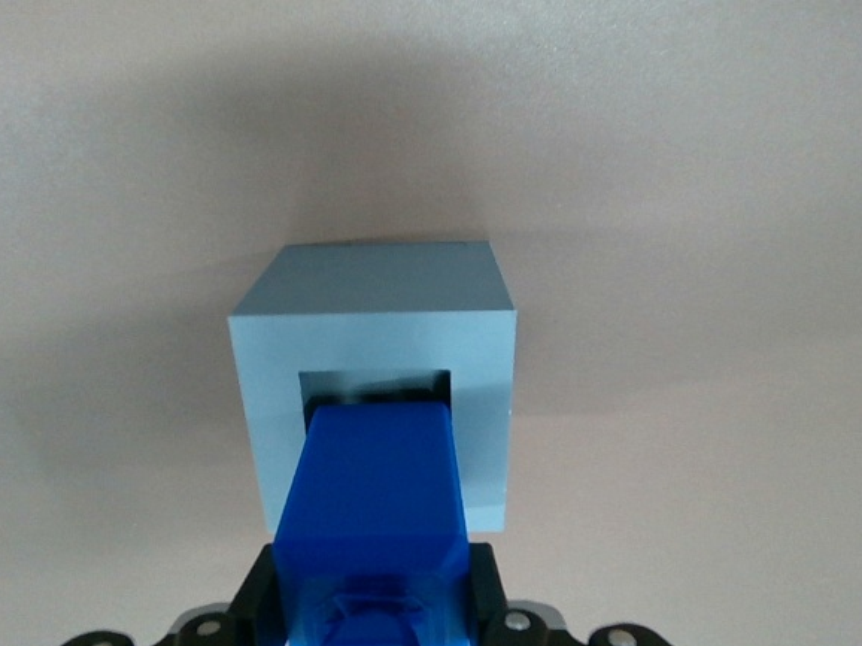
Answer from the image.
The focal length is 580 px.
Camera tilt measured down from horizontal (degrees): 67 deg
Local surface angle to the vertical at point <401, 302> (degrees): 1 deg
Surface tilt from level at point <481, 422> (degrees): 1 deg
